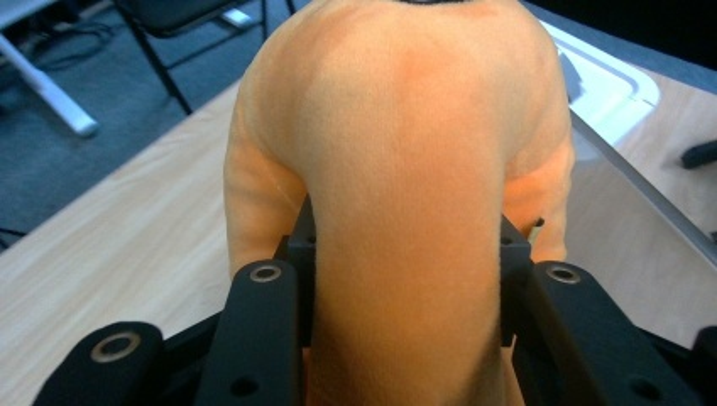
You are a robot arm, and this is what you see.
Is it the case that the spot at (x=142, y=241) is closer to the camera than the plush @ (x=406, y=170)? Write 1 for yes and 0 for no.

0

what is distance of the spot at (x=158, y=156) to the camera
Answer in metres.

0.405 metres

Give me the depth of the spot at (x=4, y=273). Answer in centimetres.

34.4 centimetres

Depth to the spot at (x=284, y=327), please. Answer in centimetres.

6.0 centimetres

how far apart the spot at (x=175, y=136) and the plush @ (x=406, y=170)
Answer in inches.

16.4 inches

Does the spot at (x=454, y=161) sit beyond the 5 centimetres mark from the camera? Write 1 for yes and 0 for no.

1

